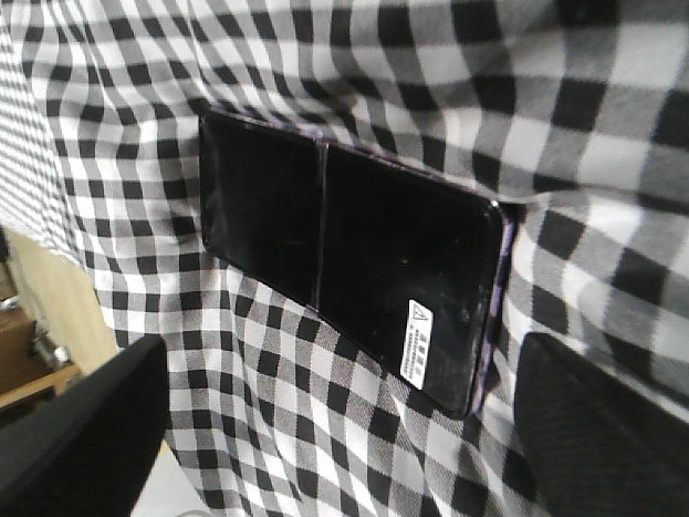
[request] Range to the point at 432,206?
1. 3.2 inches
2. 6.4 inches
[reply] 2
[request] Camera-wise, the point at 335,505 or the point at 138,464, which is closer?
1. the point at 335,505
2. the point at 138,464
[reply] 2
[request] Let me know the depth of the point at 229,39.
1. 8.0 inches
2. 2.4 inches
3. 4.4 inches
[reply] 1
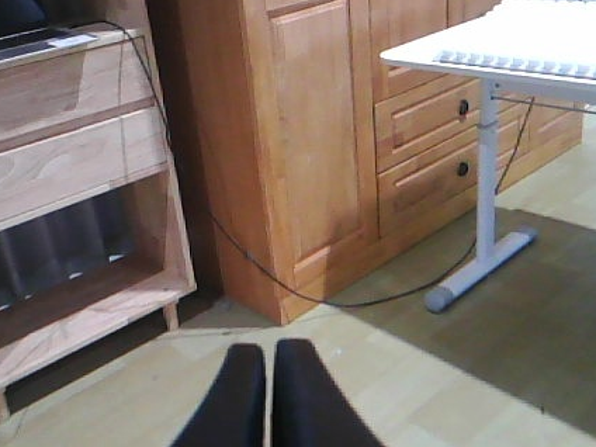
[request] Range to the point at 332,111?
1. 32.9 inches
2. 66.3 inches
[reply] 2
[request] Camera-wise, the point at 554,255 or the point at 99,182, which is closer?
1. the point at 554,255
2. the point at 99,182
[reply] 2
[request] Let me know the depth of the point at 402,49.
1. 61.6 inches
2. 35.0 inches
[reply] 1
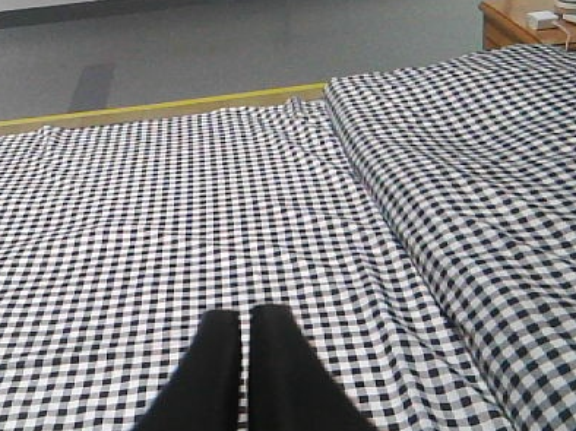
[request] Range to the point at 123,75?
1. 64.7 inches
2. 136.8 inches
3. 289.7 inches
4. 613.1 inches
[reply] 2
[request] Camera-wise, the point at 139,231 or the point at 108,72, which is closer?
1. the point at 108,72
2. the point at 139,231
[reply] 2
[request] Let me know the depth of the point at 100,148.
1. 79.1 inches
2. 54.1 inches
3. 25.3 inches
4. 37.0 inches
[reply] 2
